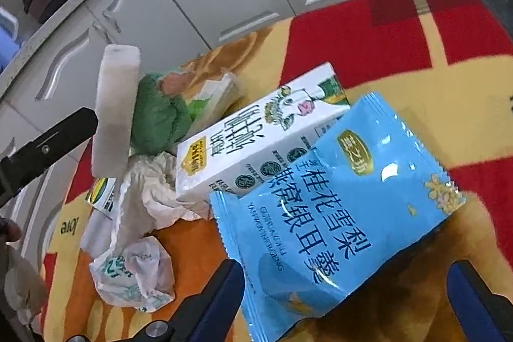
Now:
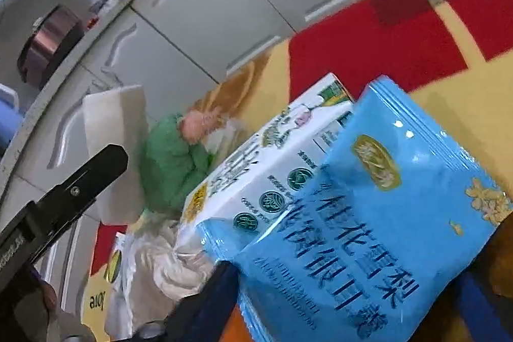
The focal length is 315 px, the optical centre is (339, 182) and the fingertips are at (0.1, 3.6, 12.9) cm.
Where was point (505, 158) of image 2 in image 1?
[443, 137]
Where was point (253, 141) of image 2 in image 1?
[254, 111]
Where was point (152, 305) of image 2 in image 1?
[134, 221]
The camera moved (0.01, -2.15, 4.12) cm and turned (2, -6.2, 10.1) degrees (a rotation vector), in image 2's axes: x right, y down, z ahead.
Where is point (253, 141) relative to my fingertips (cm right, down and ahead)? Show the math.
Same point in image 1: (254, 111)
Lens distortion: too large to triangulate
Depth by eye ≈ 16.0 cm
Right of the camera ≈ -4.6 cm
Down from the camera ≈ -2.2 cm
From the fingertips = (right, down, depth) - fingertips = (-4.6, -2.2, 16.0) - (0.1, 3.6, 12.9) = (-4.7, -5.8, 3.1) cm
Between the fingers? no
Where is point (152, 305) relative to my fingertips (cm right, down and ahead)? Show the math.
Same point in image 1: (134, 221)
Lens distortion: too large to triangulate
Depth by eye ≈ 15.8 cm
Right of the camera ≈ -11.5 cm
Down from the camera ≈ 7.5 cm
From the fingertips = (right, down, depth) - fingertips = (-11.5, 7.5, 15.8) - (0.1, 3.6, 12.9) = (-11.6, 3.9, 2.9) cm
Between the fingers? no
